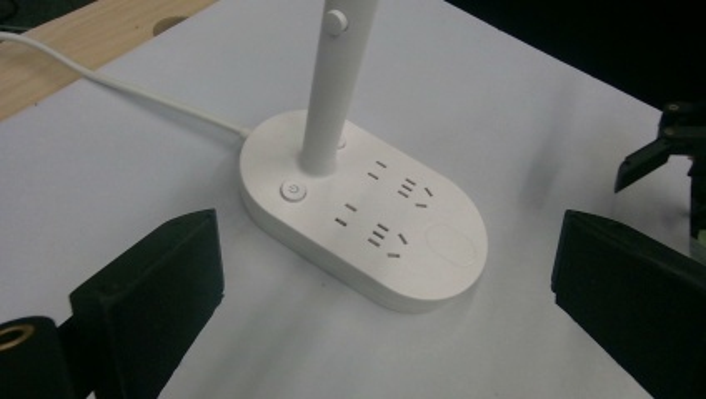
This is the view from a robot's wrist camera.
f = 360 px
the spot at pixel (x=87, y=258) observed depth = 22 cm
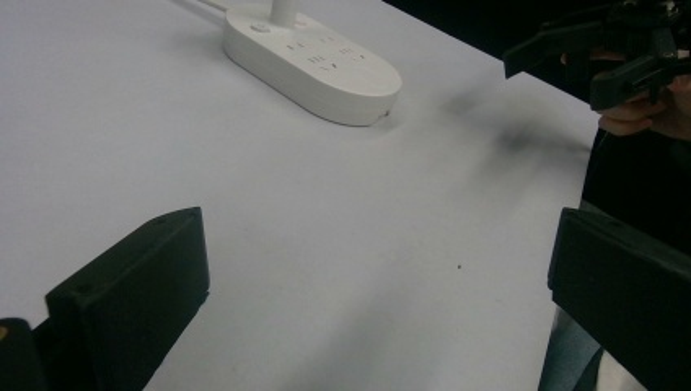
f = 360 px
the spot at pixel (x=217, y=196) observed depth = 21 cm
